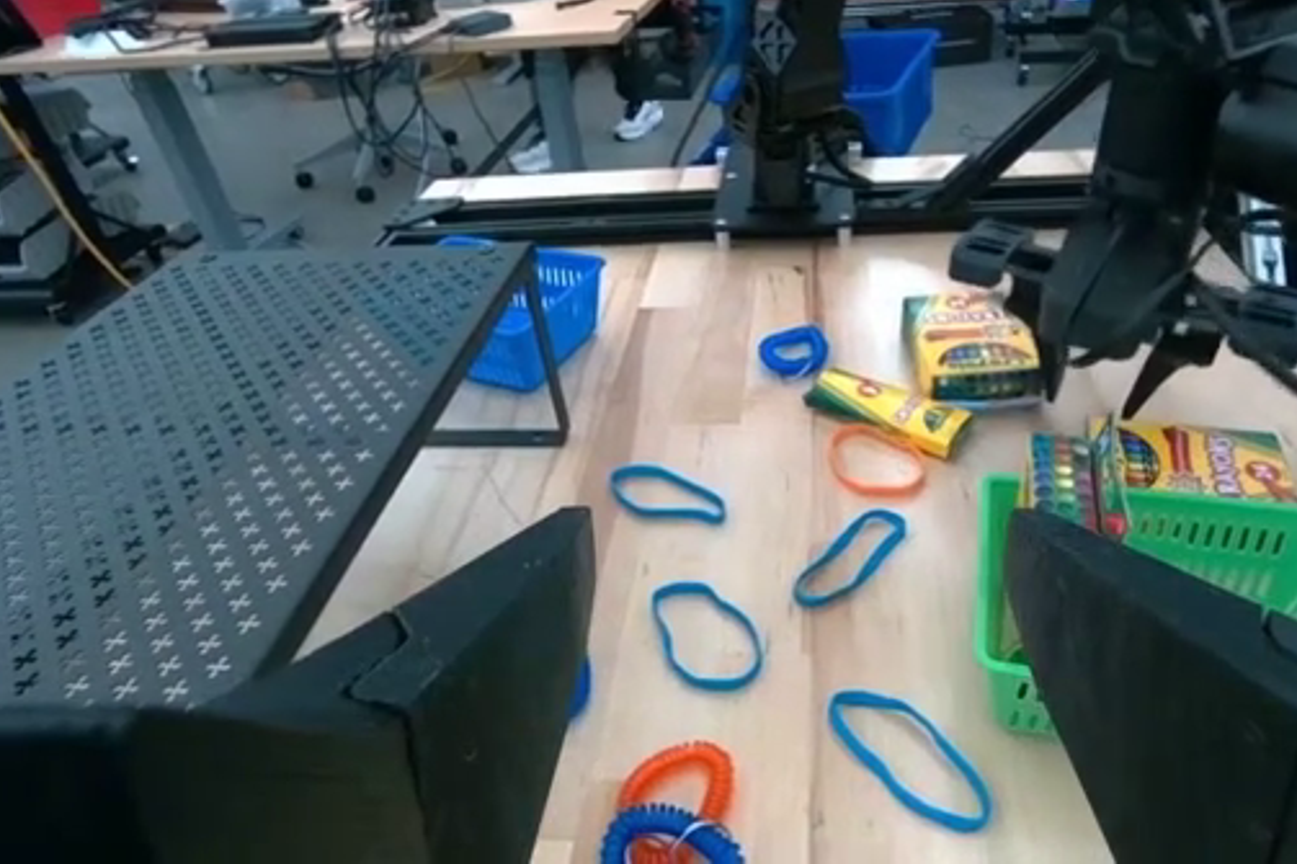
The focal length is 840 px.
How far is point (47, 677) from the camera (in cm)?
24.3
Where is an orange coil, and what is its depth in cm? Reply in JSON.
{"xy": [700, 756], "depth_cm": 35.2}
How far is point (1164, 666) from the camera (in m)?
0.074
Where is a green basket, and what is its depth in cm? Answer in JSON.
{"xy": [1272, 550], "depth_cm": 37.6}
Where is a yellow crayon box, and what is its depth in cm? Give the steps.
Pixel: (854, 398)
Edges: (815, 383), (958, 436)
Size in the image = √((958 - 815)² + (436 - 383)²) = 153 px
Physical size ≈ 9.6 cm
Distance = focal length × physical size / size in the image = 840 × 9.6 / 153 = 52.7 cm
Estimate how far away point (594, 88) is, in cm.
351.4
